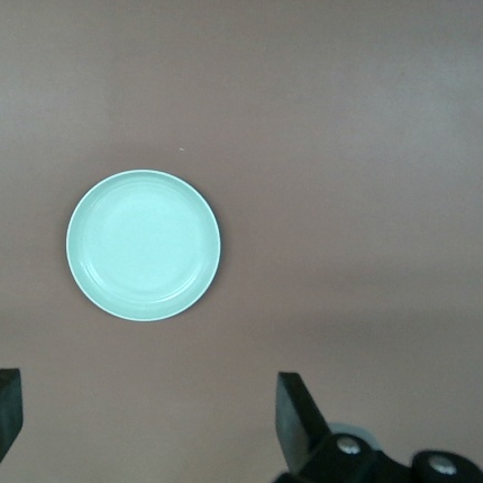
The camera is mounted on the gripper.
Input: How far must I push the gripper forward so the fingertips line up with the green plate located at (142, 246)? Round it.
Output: 16 inches
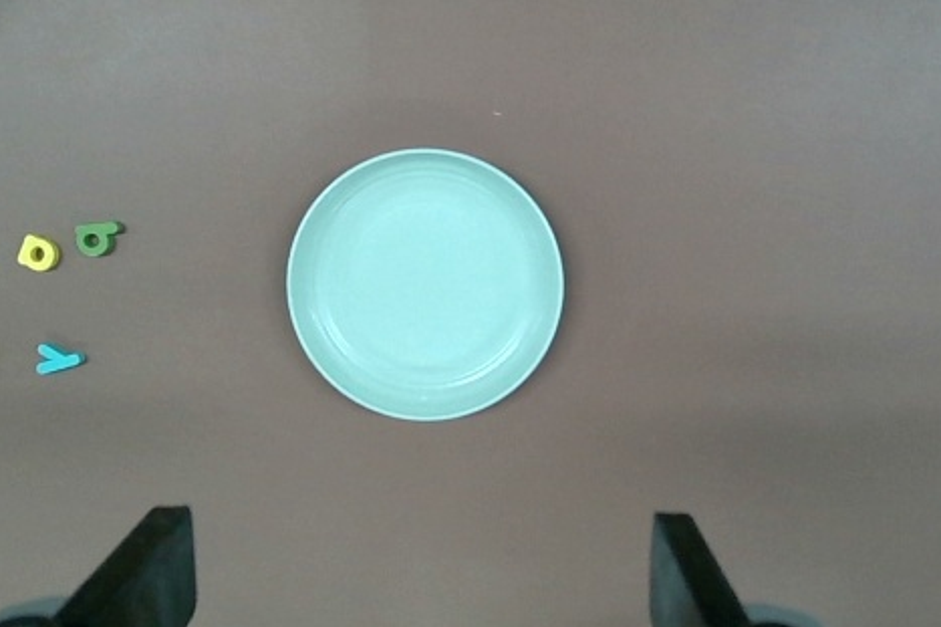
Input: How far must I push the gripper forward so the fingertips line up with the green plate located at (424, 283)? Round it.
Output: 16 inches
